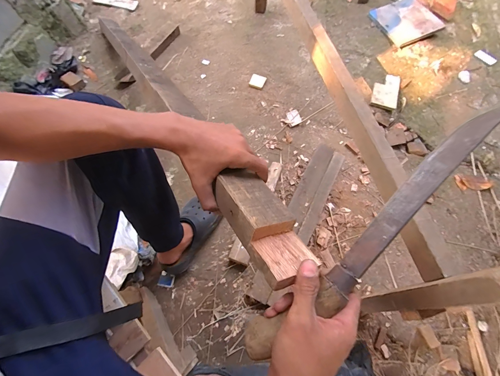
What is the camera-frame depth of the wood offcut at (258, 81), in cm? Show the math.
Opposite edges: (250, 78), (264, 84)
Physical size across the view: about 6.4 cm
Size in pixels = sqrt((264 - 250)^2 + (84 - 78)^2) = 15 px
Focal length: about 260 px
Depth = focal length * physical size / size in pixels = 260 * 6.4 / 15 = 110.9 cm
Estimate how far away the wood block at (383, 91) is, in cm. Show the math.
Opposite edges: (389, 74), (383, 108)
Physical size across the view: about 14.3 cm
Size in pixels = sqrt((389 - 383)^2 + (108 - 74)^2) = 35 px
Depth = focal length * physical size / size in pixels = 260 * 14.3 / 35 = 106.2 cm
